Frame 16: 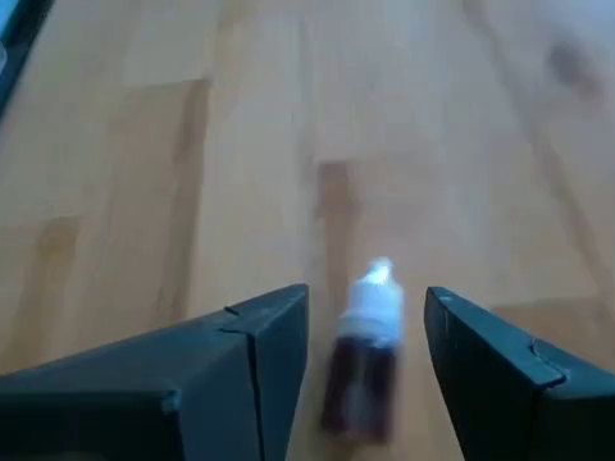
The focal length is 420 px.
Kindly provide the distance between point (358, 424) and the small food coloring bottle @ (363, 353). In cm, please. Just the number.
1.8

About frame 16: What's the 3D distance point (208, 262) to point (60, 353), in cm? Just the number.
5.4

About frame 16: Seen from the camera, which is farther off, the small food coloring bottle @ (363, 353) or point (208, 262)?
point (208, 262)

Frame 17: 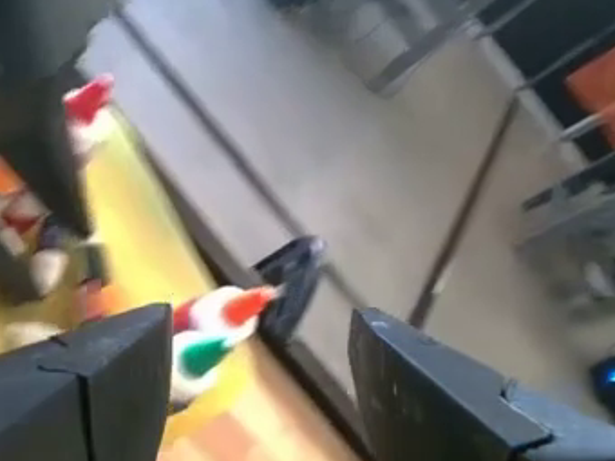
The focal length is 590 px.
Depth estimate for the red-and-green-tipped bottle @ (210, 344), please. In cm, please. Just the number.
24.7

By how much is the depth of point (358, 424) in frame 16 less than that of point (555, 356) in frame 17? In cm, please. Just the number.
297.3

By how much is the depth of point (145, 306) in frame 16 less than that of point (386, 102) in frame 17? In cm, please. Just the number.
291.8

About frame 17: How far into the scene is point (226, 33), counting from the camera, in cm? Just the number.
231.3

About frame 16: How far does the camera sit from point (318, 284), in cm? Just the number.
14.1

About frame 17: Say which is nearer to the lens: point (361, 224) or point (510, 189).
point (361, 224)

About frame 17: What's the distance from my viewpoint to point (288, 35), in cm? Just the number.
268.0

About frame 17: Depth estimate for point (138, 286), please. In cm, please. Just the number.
34.4

